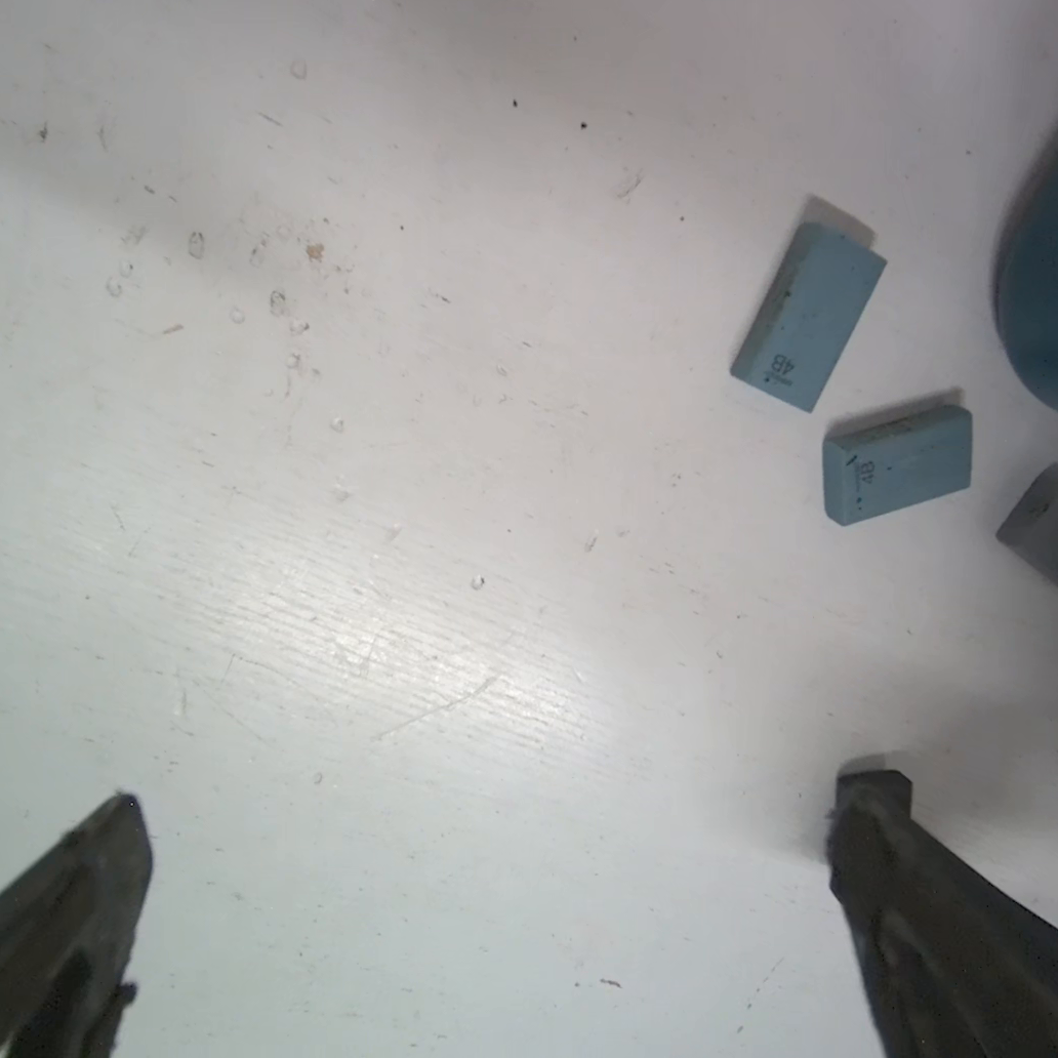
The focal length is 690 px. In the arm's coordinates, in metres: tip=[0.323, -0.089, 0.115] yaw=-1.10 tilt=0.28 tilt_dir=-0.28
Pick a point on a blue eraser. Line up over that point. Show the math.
Blue eraser: at (895, 466)
Spot straight below the gripper: (425, 524)
Gap right in the image ≈ 0.142 m
Gap up in the image ≈ 0.010 m
Image right, in the arm's axes = (cos(yaw), sin(yaw)) = (cos(-1.10), sin(-1.10)) = (0.454, -0.891)
Image up, in the arm's axes = (-sin(yaw), cos(yaw)) = (0.891, 0.454)
Move = gap right × image right + gap up × image up = 0.142 × (0.454, -0.891) + 0.010 × (0.891, 0.454) = (0.073, -0.122) m
New position = tip + move = (0.323, -0.089) + (0.073, -0.122) = (0.396, -0.211) m
Distance to move = √(0.073² + (-0.122)²) = 0.142 m
Lined up to begin with (within 0.02 m)? 0.142 ≥ 0.02, so no
